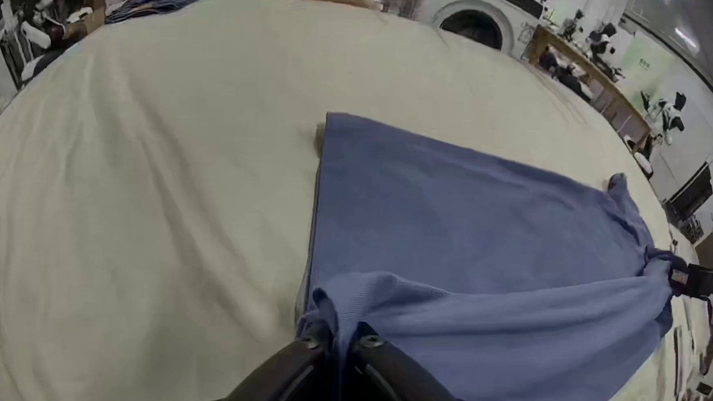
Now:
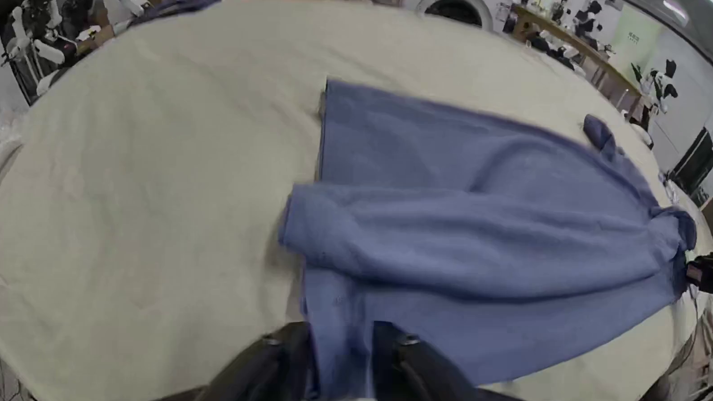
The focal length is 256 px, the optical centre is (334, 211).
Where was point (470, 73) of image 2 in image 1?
[517, 153]
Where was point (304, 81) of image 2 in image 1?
[281, 201]
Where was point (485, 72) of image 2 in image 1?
[531, 146]
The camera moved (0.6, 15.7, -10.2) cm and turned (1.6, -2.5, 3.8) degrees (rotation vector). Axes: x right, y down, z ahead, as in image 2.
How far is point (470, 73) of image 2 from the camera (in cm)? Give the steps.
Match in image 1: (517, 153)
Lens distortion: too large to triangulate
Depth ≈ 36.5 cm
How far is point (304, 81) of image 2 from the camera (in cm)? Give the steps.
Match in image 1: (281, 201)
Lens distortion: too large to triangulate
Depth ≈ 28.0 cm
